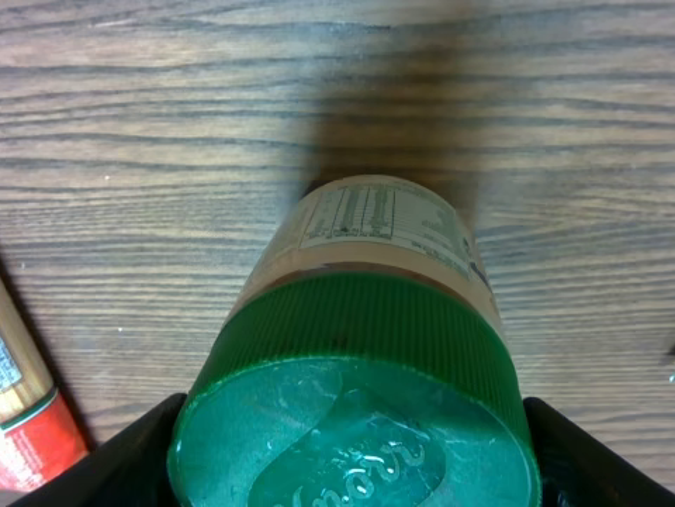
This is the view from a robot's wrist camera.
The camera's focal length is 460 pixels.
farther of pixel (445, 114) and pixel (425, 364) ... pixel (445, 114)
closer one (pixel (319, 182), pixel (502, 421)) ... pixel (502, 421)
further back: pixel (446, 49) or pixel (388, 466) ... pixel (446, 49)
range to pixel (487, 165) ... 14.4 cm
